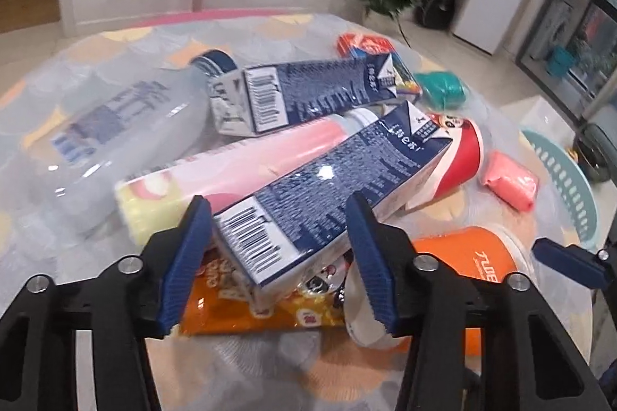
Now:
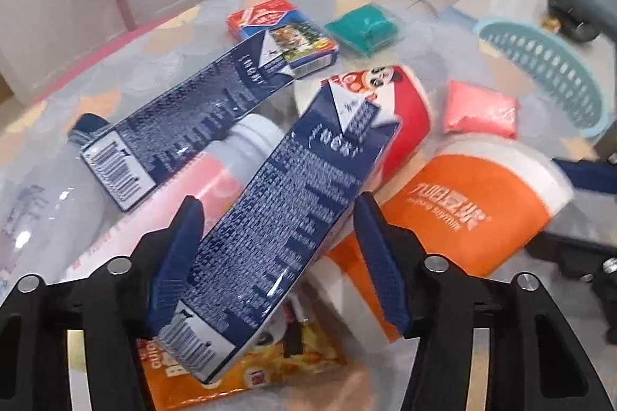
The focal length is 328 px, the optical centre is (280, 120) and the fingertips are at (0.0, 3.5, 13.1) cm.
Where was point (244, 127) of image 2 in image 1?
[359, 113]
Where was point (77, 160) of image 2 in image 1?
[201, 80]
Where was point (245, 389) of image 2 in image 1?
[296, 325]
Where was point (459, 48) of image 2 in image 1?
[504, 132]
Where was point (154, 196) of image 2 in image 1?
[282, 132]
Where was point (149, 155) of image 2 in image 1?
[291, 99]
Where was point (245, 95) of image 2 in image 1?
[362, 93]
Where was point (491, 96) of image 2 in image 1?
[522, 170]
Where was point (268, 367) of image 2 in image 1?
[318, 311]
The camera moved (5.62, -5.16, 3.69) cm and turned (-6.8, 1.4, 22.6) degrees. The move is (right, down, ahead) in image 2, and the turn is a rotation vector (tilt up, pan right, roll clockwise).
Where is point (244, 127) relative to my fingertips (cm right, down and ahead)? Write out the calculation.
Same point in image 1: (359, 113)
Lens distortion: small
With the camera's turn undone = (359, 113) rotated by (6.8, -1.4, -22.6) degrees = (335, 46)
Disparity in x = 335 − 244 = 91 px
Pixels from centre = 335 − 280 = 55 px
Depth = (focal length × move right − pixels from centre × move ahead) / disparity = (328 × 5.62 − 55 × 3.69) / 91 = (1843.36 − 202.95) / 91 = 1640.41 / 91 = 18.0 cm
Right of the camera = (x − centre x) × depth / focal length = (244 − 280) × 18.0 / 328 = -2.0 cm
Down from the camera = (y − centre y) × depth / focal length = (127 − 120) × 18.0 / 328 = 0.4 cm
Offset = (right, down, depth) − fingertips = (-2.0, 0.4, 18.0) − (0.0, 3.5, 13.1) = (-2.0, -3.1, 4.9) cm
If I closed now, would that point be between the fingertips? no
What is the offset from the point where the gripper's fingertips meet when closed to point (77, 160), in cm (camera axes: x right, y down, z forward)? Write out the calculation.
Same point in image 1: (201, 80)
Lens distortion: too large to triangulate
Depth by eye ≈ 16.7 cm
Right of the camera ≈ -12.1 cm
Down from the camera ≈ 2.3 cm
Offset = (right, down, depth) − fingertips = (-12.1, 2.3, 16.7) − (0.0, 3.5, 13.1) = (-12.1, -1.2, 3.6) cm
If I closed now, would that point be between the fingertips? no
